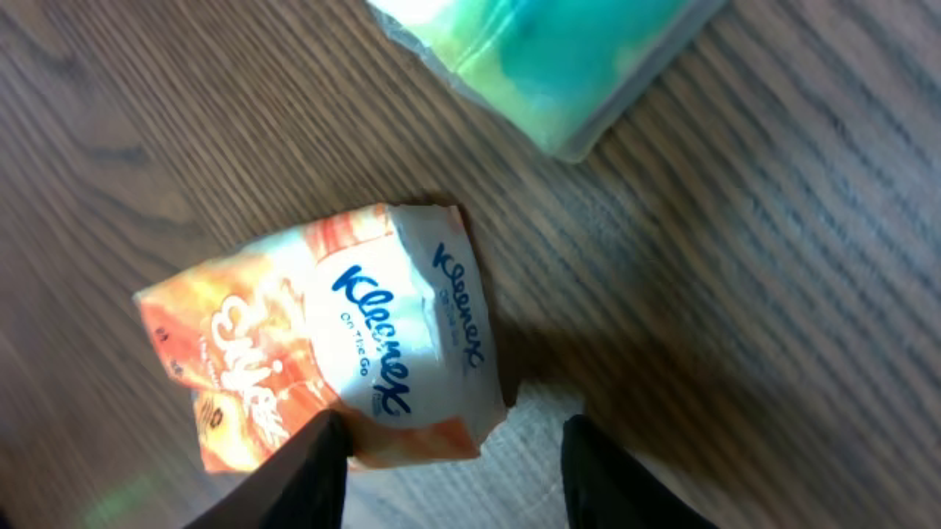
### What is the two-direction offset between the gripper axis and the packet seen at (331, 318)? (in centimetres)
2.4 left; 2.6 up

